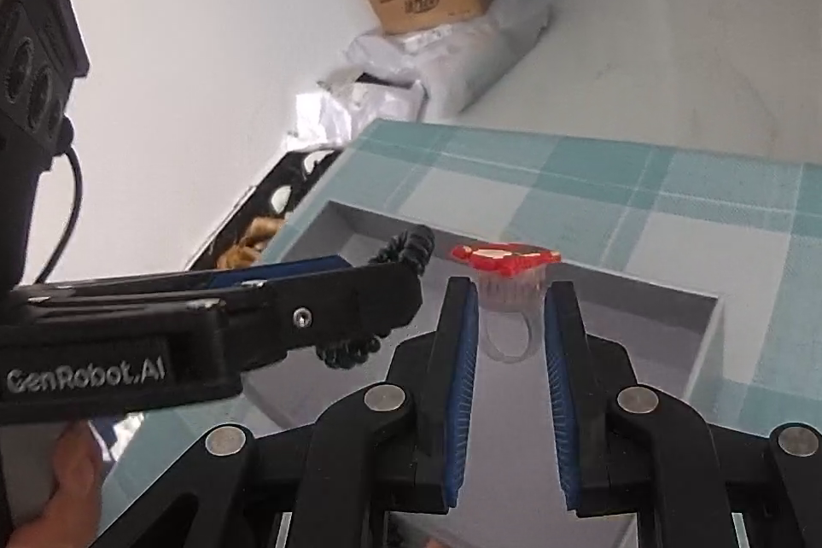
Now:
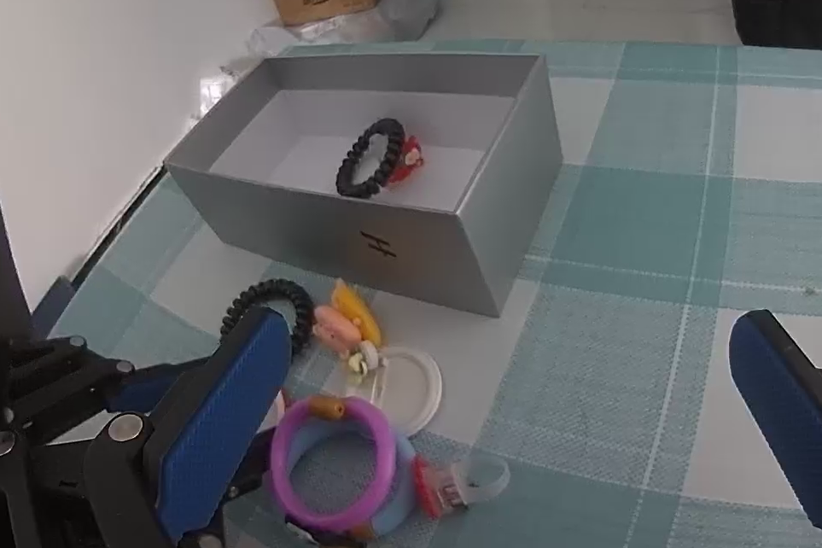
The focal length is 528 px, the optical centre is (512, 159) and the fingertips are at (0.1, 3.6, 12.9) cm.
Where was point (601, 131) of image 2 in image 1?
[775, 324]
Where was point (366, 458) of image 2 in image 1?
out of view
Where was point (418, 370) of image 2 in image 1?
out of view
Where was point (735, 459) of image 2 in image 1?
out of view
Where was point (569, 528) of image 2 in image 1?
out of view
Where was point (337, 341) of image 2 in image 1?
out of view
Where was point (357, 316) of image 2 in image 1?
out of view
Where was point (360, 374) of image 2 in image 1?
out of view
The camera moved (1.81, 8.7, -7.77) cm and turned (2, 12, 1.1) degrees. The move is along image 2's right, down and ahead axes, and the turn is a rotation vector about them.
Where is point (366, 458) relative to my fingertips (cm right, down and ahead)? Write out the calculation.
Match in image 1: out of view, so can't triangulate
Depth by eye ≈ 16.7 cm
Right of the camera ≈ -5.4 cm
Down from the camera ≈ 11.0 cm
From the fingertips = (right, down, depth) - fingertips = (-5.4, 11.0, 16.7) - (0.1, 3.6, 12.9) = (-5.5, 7.4, 3.8) cm
Between the fingers? no
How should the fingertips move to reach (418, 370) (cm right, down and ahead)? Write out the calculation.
Match in image 1: out of view, so can't triangulate
Depth by eye ≈ 19.2 cm
Right of the camera ≈ -3.7 cm
Down from the camera ≈ 8.2 cm
From the fingertips = (right, down, depth) - fingertips = (-3.7, 8.2, 19.2) - (0.1, 3.6, 12.9) = (-3.8, 4.6, 6.3) cm
Between the fingers? no
